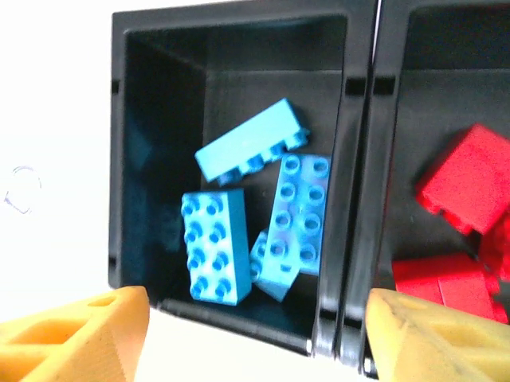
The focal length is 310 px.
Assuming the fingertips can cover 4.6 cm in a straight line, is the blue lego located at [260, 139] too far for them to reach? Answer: Yes
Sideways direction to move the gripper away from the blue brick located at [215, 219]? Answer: Right
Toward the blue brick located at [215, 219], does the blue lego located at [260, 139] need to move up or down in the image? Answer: Down
